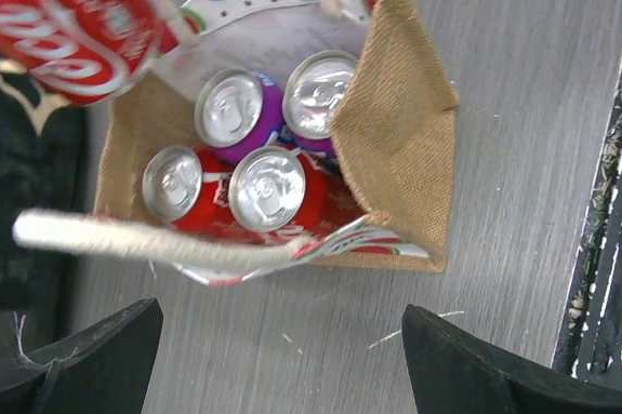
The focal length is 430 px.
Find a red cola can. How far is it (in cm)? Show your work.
Position in the image: (285, 197)
Endpoints: (243, 226), (328, 169)
Apparent span = √((328 − 243)² + (226 − 169)²) = 102 px
Real span ≈ 6.5 cm
Distance = focal length × real span ÷ apparent span = 430 × 6.5 ÷ 102 = 27.4 cm
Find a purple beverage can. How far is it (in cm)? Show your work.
Position in the image: (319, 83)
Endpoints: (303, 148), (327, 51)
Apparent span = √((327 − 303)² + (148 − 51)²) = 100 px
Real span ≈ 5.9 cm
Distance = focal length × real span ÷ apparent span = 430 × 5.9 ÷ 100 = 25.4 cm
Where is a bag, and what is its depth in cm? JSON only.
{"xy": [393, 123], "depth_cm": 25.6}
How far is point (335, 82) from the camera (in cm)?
24.9
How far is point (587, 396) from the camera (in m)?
0.070
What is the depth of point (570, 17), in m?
0.296
